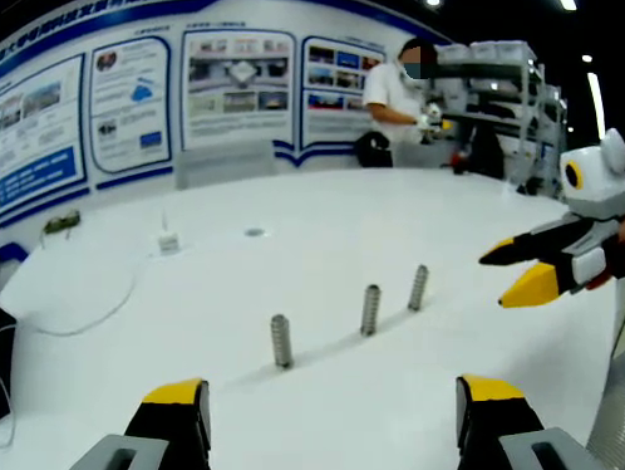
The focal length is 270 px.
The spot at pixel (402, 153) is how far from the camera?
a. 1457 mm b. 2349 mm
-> a
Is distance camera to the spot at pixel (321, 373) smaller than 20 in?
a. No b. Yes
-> b
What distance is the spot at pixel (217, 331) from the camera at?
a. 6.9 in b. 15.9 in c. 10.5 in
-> c
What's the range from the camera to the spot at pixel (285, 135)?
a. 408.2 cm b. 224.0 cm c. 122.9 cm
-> b
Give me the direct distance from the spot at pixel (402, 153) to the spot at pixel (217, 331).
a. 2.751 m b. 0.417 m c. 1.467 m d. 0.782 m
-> c
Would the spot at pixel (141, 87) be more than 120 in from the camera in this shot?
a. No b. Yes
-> a
